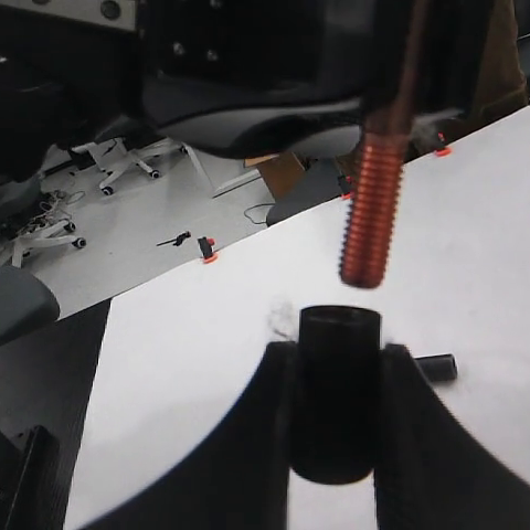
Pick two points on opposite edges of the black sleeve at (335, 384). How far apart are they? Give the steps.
Actual span: about 3.6 cm
Edges: (333, 485), (338, 306)
Span in the image = sqrt((338 - 333)^2 + (485 - 306)^2) = 179 px
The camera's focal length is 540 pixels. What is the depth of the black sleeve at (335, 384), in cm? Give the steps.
Distance = focal length * actual span / span in the image = 540 * 3.6 / 179 = 10.9 cm
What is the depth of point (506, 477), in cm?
7.2
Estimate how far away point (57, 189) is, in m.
4.123
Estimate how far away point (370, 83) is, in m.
0.083
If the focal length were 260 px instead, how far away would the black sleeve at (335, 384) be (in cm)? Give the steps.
Distance = focal length * actual span / span in the image = 260 * 3.6 / 179 = 5.2 cm
